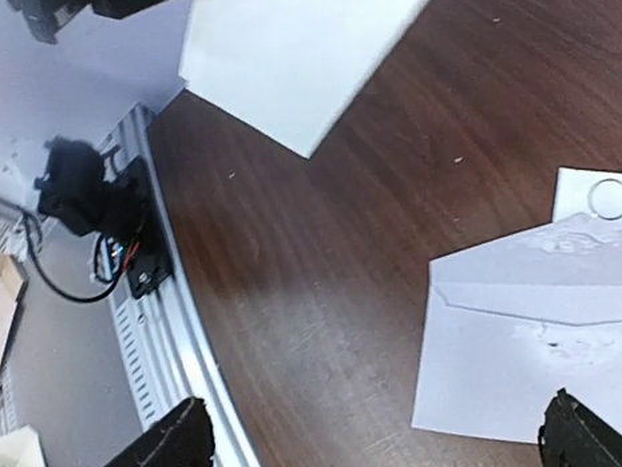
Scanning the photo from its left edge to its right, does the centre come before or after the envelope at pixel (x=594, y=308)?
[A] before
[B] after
[A] before
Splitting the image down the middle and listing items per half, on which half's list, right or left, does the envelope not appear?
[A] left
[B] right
[A] left
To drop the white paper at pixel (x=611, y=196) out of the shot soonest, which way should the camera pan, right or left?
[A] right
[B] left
[B] left
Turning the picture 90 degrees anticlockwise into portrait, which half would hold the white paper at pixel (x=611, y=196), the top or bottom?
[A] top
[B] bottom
[A] top
